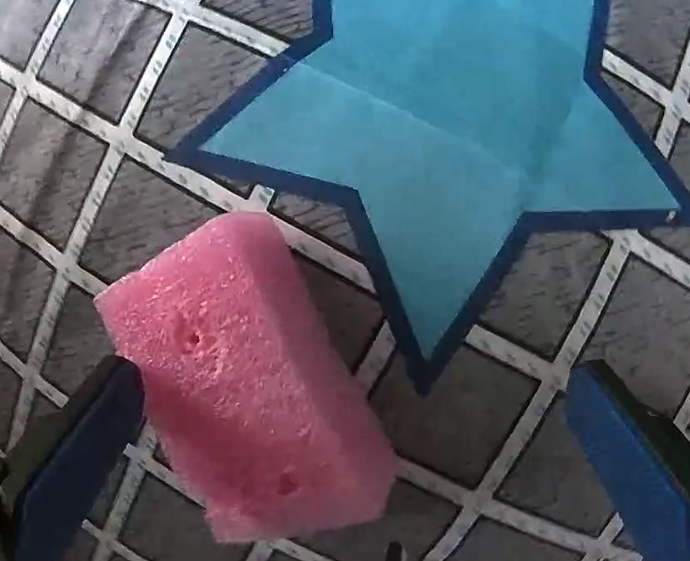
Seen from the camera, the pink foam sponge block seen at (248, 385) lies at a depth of 3.9 inches.
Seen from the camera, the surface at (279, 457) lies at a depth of 4.0 inches.
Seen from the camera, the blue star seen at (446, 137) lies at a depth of 4.8 inches.
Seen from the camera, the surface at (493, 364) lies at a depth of 5.0 inches.
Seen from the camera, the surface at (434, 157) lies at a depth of 4.8 inches.
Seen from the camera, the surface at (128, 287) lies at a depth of 4.1 inches.
